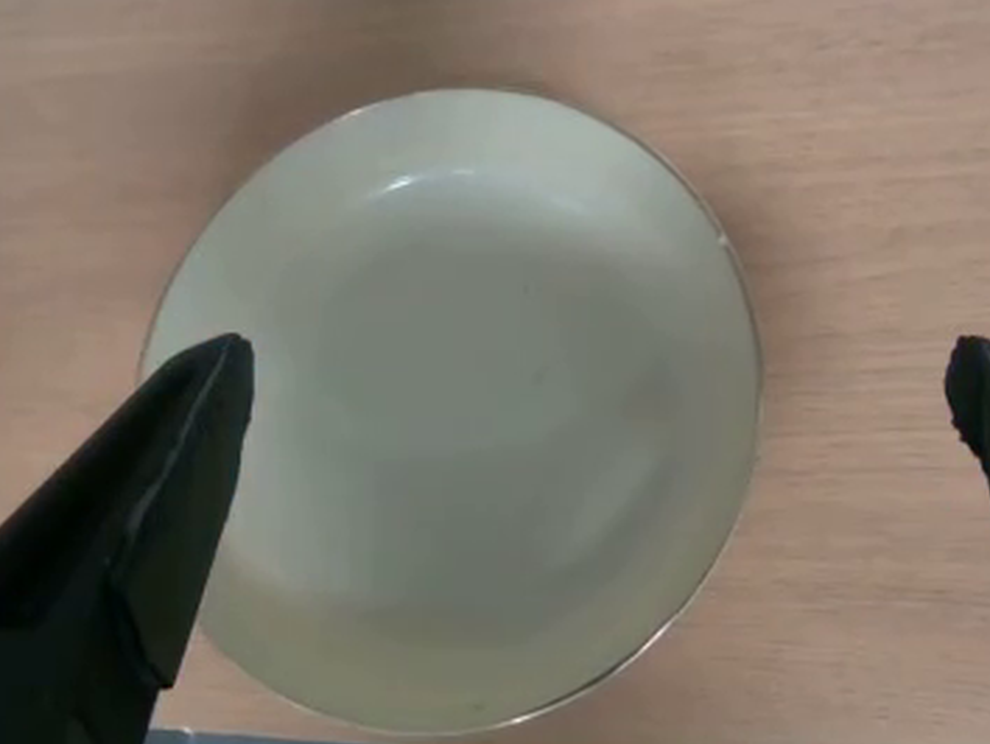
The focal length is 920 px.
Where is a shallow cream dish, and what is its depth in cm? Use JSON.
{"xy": [460, 409], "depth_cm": 22.9}
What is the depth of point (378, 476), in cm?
22.9
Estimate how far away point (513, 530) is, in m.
0.22
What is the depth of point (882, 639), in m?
0.20
